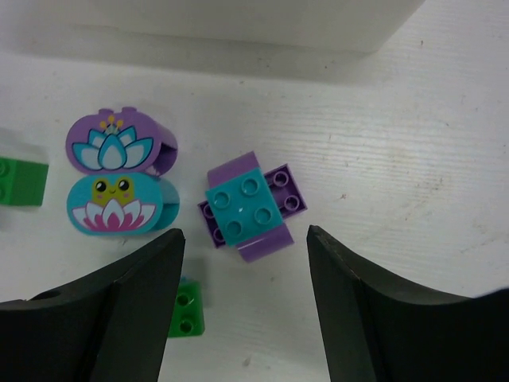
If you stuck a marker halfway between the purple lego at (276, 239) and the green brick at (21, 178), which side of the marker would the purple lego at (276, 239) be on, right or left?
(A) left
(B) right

B

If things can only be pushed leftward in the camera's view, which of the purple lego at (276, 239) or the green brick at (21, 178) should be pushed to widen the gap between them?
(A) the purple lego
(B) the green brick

B

